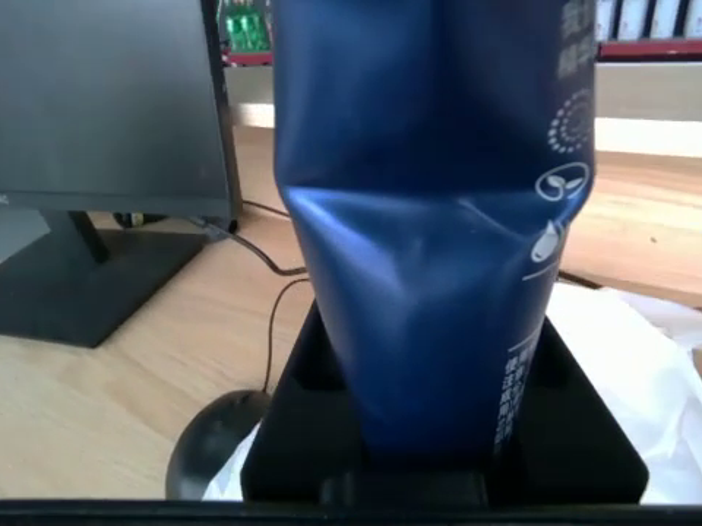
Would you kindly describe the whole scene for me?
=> A shiny dark blue tube with white symbols and writing fills the middle of the view, in front of a black object. Behind it is a light wooden desk with a black monitor on a stand, a dark computer mouse, some cables and crumpled white material. Part of a shelf with items on it shows along the top.
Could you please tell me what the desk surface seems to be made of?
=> It seems to be made of light-coloured wood or a wood-look material.
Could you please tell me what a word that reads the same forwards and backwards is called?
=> A palindrome
what depth is the blue tube at pixel (427, 235) at
Answer in cm. Leave out the unit.
=> 5.0
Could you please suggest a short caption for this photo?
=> Blue tube above a cluttered desk
